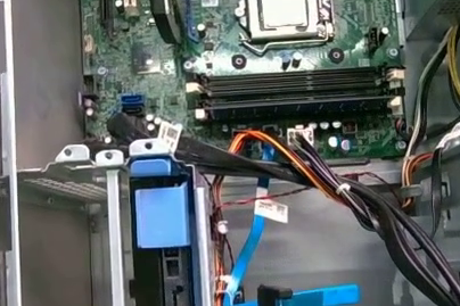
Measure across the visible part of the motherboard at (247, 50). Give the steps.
True size ≈ 24.2 cm
Opposite edges: (83, 50), (401, 50)
Size in pixels = 401 − 83 = 318 px
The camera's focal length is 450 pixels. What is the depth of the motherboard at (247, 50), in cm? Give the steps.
Distance = focal length × true size / size in pixels = 450 × 24.2 / 318 = 34.2 cm
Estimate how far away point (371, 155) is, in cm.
34.2
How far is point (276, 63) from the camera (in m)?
0.344
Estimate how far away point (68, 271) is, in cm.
30.1
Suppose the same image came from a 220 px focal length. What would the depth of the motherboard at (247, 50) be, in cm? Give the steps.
Distance = focal length × true size / size in pixels = 220 × 24.2 / 318 = 16.7 cm
